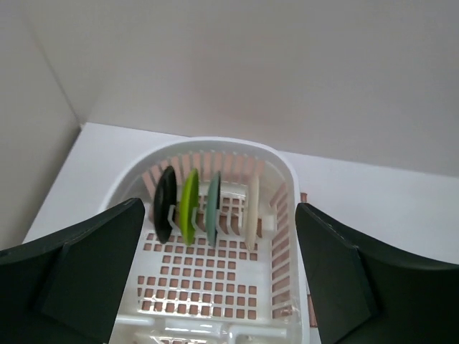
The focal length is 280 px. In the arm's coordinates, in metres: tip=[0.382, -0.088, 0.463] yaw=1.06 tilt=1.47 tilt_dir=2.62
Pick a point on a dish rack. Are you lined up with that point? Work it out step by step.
Dish rack: at (198, 293)
Where the gripper would land if lowered vertically: (199, 316)
Gap right in the image ≈ -0.004 m
Gap up in the image ≈ 0.039 m
Image right, in the arm's axes = (cos(yaw), sin(yaw)) = (cos(1.06), sin(1.06)) = (0.489, 0.872)
Image up, in the arm's axes = (-sin(yaw), cos(yaw)) = (-0.872, 0.489)
Move = gap right × image right + gap up × image up = -0.004 × (0.489, 0.872) + 0.039 × (-0.872, 0.489) = (-0.036, 0.016) m
Target = tip + move = (0.382, -0.088) + (-0.036, 0.016) = (0.346, -0.072) m
Length of the move = √((-0.036)² + 0.016²) = 0.039 m
Lined up (within 0.02 m)? 0.039 ≥ 0.02, so no
